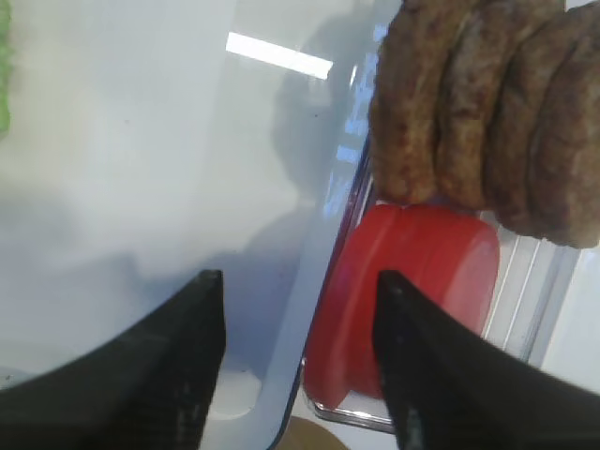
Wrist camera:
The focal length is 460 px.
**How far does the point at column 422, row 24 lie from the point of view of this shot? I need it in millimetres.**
It's 136 millimetres away.

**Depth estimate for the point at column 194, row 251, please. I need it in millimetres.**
About 207 millimetres.

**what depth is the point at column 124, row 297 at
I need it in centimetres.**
20.6 centimetres from the camera.

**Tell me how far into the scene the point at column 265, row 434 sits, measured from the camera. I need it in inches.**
It's roughly 8.3 inches from the lens.

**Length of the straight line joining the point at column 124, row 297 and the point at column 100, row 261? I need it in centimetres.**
It's about 1.9 centimetres.

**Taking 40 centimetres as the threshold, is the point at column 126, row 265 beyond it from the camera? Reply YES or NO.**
NO

